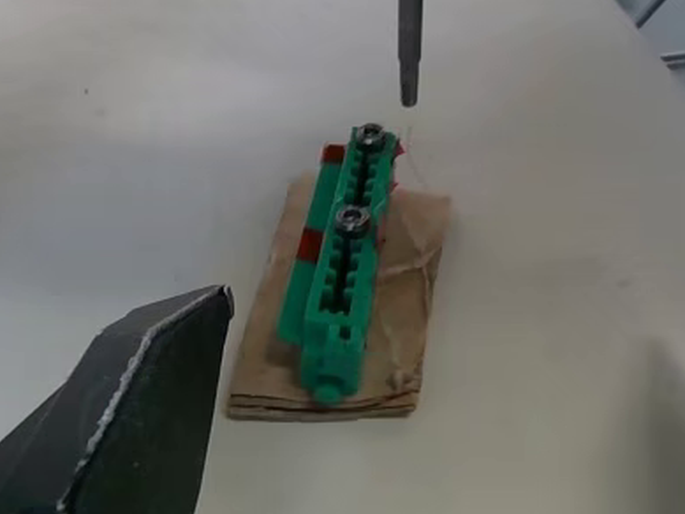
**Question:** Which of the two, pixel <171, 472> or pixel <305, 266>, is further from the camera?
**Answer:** Pixel <305, 266>.

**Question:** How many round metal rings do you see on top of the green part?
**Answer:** Two rings.

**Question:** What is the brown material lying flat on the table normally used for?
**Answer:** It looks like cardboard or thick paper, which is normally used for packaging and wrapping things.

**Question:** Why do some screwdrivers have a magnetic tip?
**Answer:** A magnetic tip holds steel screws in place so they don't fall off while being positioned.

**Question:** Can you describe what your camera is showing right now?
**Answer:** A green plastic part with two round metal pieces on top and red patches on its side rests on a folded brown sheet on a pale table, with a thin dark rod above it and a dark angular piece at the lower left.

